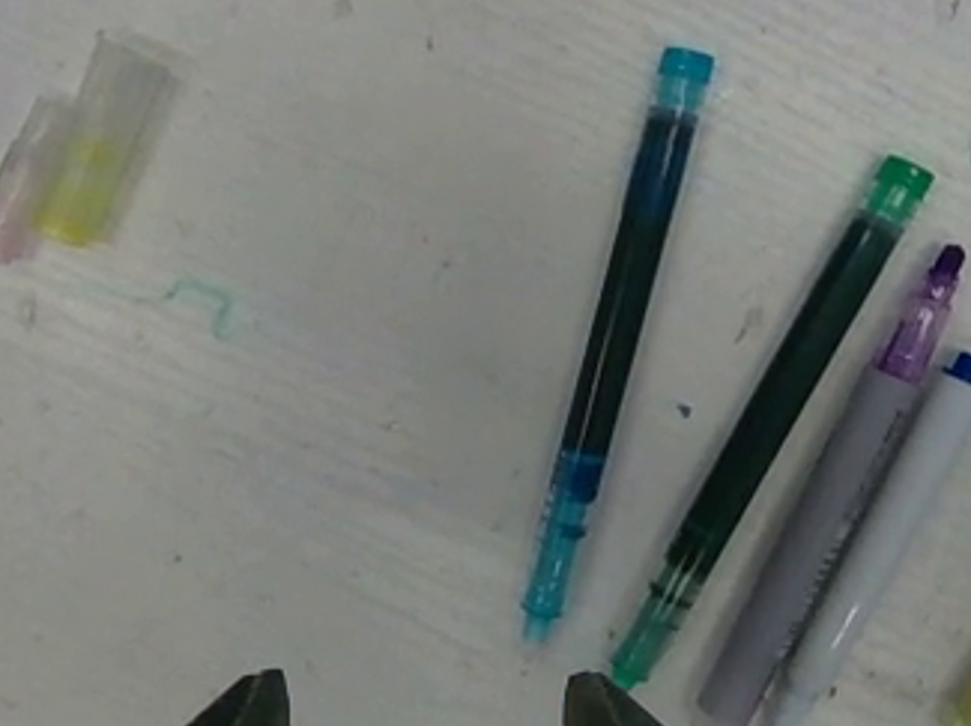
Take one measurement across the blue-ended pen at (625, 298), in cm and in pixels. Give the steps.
Real span ≈ 11.5 cm
Edge pixels: (535, 641), (691, 52)
Span in the image = √((691 − 535)² + (641 − 52)²) = 609 px
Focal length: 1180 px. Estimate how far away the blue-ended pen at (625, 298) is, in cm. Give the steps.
Distance = focal length × real span ÷ span in the image = 1180 × 11.5 ÷ 609 = 22.3 cm
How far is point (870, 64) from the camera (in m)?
0.209
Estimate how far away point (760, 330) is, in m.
0.223
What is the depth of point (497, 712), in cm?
24.9
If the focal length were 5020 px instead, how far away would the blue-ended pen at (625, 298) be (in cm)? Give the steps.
Distance = focal length × real span ÷ span in the image = 5020 × 11.5 ÷ 609 = 94.8 cm
